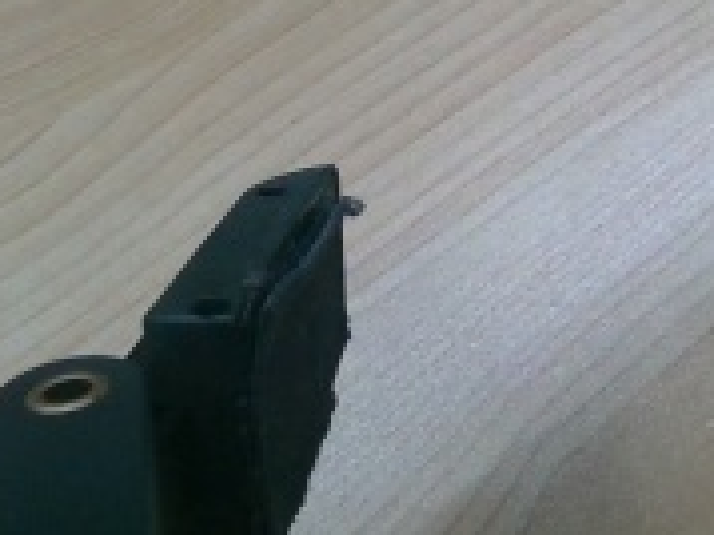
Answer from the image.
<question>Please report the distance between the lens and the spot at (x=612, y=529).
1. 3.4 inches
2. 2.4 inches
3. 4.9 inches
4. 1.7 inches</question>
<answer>3</answer>
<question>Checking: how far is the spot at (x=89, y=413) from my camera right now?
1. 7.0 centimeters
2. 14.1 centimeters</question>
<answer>1</answer>
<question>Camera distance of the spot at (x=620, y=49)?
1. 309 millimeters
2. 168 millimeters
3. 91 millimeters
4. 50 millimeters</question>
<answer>2</answer>
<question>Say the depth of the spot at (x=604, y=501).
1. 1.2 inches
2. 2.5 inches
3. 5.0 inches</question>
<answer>3</answer>
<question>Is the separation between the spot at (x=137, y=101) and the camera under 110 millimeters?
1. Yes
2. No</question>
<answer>2</answer>
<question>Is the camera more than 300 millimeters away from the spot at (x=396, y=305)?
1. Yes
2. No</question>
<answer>2</answer>
